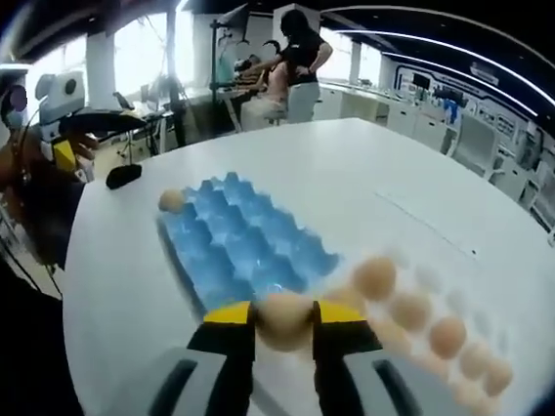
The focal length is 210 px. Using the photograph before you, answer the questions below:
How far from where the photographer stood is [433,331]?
12.4cm

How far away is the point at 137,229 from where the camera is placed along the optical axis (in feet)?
0.895

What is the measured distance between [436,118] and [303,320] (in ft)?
8.959

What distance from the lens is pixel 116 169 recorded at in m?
0.371

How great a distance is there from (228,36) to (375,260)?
1909 millimetres

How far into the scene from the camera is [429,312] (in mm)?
136

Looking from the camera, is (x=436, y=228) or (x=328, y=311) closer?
(x=328, y=311)

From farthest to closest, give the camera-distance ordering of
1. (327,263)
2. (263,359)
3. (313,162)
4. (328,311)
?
(313,162)
(327,263)
(263,359)
(328,311)

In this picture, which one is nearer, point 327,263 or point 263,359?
point 263,359

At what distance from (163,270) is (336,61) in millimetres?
6323

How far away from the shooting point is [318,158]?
484mm

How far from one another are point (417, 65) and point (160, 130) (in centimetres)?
701.4

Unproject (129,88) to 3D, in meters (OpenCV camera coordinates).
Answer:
(-2.863, -2.269, 2.666)

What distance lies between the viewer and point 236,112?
6.751ft

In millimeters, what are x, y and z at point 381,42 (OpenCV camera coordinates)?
(3153, -5108, 4159)

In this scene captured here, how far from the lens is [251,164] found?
0.448 m

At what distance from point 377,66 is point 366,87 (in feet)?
4.425

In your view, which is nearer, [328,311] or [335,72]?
[328,311]

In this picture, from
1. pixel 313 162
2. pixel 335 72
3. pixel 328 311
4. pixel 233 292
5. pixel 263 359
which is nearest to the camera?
pixel 328 311

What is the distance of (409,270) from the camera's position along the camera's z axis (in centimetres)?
19.3

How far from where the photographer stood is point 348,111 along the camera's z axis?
2840 mm

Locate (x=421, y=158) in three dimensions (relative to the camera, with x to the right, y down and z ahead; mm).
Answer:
(489, -168, 561)

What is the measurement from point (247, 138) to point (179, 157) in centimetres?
21.5
